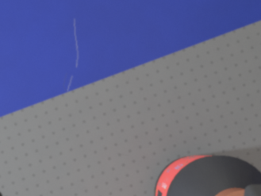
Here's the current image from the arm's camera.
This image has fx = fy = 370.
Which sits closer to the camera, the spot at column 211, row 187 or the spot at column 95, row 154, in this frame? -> spot at column 211, row 187
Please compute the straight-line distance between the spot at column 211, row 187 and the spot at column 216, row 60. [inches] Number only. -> 5.9
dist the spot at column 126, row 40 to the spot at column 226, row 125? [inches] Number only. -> 4.3
